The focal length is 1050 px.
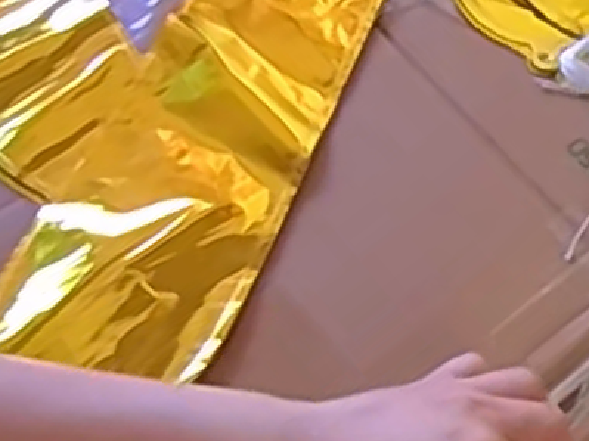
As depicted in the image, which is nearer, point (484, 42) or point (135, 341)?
point (135, 341)

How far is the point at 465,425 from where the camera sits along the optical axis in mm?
398

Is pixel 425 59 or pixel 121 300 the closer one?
pixel 121 300

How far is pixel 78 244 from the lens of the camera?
1.678ft

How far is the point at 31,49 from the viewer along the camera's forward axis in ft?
1.868

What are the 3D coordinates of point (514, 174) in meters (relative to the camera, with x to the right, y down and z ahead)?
(0.111, -0.023, 0.521)

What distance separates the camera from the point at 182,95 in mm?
550

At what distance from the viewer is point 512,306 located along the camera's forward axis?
19.28 inches

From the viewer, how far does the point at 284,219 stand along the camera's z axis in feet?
1.684

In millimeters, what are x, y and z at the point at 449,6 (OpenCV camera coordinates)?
(86, -119, 571)

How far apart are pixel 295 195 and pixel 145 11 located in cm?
14.2

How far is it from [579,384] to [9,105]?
317 mm

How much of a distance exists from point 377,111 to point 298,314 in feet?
0.392

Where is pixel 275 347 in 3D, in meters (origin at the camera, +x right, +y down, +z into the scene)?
(-0.008, 0.057, 0.481)

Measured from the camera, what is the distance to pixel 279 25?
22.12 inches

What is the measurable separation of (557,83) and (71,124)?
25.3 cm

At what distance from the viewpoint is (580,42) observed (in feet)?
1.799

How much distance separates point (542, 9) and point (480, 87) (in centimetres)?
6.4

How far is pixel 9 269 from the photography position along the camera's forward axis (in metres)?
0.505

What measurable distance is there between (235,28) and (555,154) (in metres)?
0.183

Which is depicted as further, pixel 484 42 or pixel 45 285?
pixel 484 42
